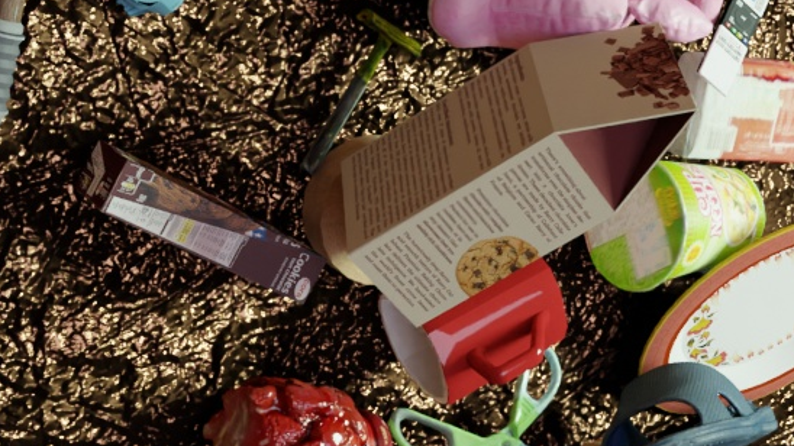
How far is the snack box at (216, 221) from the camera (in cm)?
78.7
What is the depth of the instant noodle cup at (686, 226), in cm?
96.6
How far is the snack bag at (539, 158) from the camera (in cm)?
77.3
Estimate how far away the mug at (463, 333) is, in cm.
88.3
